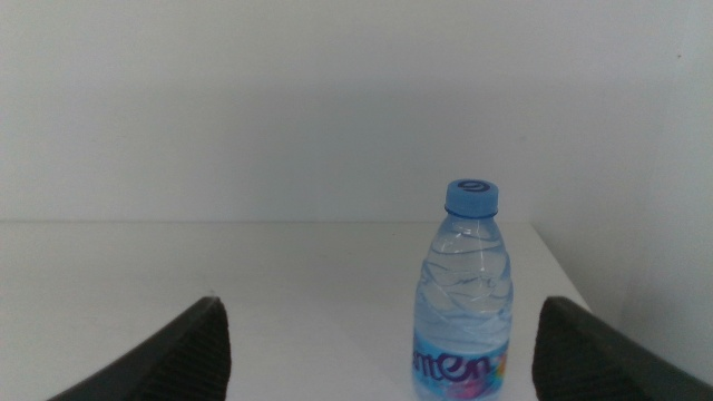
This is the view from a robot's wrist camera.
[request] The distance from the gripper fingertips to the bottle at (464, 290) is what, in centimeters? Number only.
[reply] 19.9
